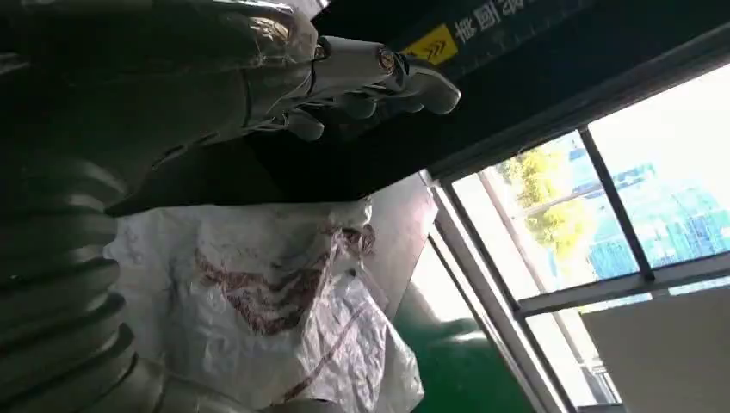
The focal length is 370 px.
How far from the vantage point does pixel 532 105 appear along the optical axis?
235 millimetres

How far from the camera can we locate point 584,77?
8.61 inches
